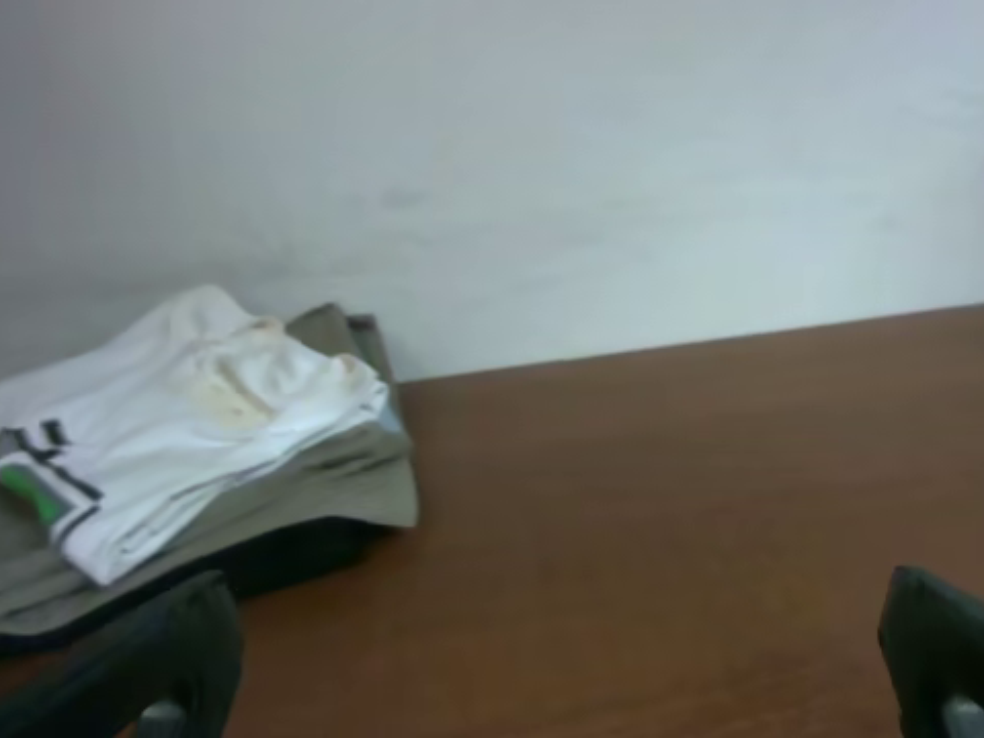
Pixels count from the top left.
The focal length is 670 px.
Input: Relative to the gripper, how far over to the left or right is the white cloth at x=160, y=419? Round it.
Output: 0.27 metres left, more or less.
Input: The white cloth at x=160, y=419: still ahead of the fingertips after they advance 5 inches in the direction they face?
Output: Yes.
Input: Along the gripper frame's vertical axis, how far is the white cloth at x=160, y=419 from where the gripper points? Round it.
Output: It's 0.15 metres down in the gripper's frame.
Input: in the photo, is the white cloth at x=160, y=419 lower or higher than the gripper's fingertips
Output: The white cloth at x=160, y=419 is higher in the photo.
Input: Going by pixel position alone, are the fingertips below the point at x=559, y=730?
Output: No.
